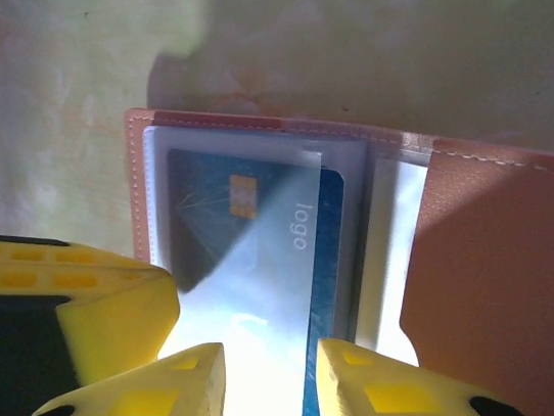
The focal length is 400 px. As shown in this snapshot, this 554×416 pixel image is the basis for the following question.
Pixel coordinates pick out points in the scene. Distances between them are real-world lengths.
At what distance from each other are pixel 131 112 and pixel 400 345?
0.113m

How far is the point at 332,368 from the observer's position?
76 mm

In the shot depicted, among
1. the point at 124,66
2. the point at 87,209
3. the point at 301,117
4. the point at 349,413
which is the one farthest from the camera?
the point at 87,209

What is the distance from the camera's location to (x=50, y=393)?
0.083 metres

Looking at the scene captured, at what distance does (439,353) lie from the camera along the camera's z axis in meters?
0.095

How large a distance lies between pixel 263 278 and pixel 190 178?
35 millimetres

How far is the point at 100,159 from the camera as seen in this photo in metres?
0.151

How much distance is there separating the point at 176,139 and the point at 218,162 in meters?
0.017

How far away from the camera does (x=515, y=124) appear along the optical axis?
3.30 inches

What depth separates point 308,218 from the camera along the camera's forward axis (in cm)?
9.6

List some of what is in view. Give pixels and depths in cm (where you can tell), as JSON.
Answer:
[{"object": "tan-brown leather card holder", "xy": [496, 295], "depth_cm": 8.5}, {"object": "teal-blue chip card", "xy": [240, 234], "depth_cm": 10.8}, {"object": "clear sleeve", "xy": [256, 255]}]

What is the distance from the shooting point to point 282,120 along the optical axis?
10.9cm

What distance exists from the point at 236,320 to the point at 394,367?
53mm

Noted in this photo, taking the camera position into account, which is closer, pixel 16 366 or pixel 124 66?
pixel 16 366

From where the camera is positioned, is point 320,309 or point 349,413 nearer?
point 349,413

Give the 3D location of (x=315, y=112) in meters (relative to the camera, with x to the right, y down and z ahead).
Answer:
(0.010, -0.025, 0.105)

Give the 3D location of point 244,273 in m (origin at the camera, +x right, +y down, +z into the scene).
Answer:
(-0.009, 0.018, 0.110)

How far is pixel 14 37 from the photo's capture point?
16.0cm
